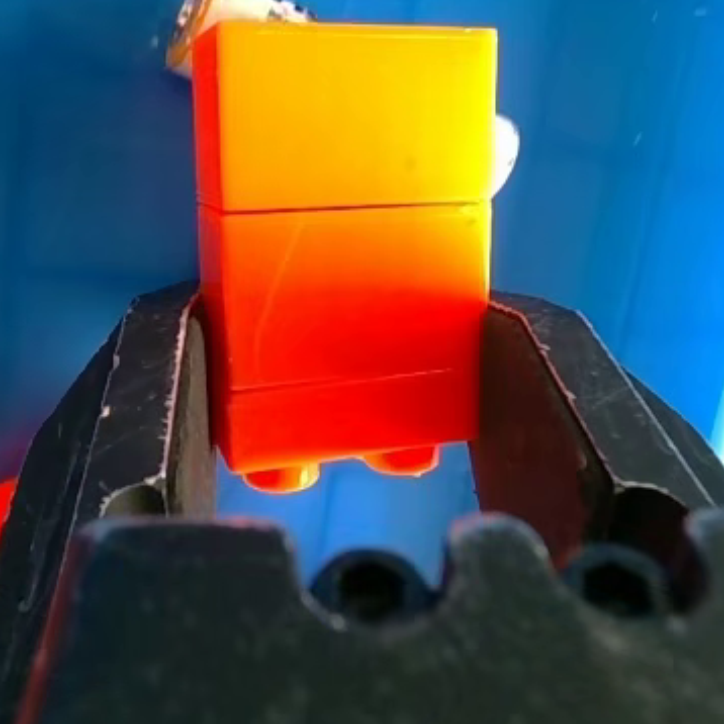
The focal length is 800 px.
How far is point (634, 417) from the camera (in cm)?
7.2
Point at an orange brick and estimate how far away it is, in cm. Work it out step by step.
Pixel: (318, 116)
Endpoints: (345, 25), (345, 207)
Apparent size = 207 - 25 = 182 px
Physical size ~ 1.9 cm
Distance = focal length * physical size / apparent size = 800 * 1.9 / 182 = 8.4 cm
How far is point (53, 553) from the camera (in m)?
0.063
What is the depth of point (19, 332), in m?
0.105
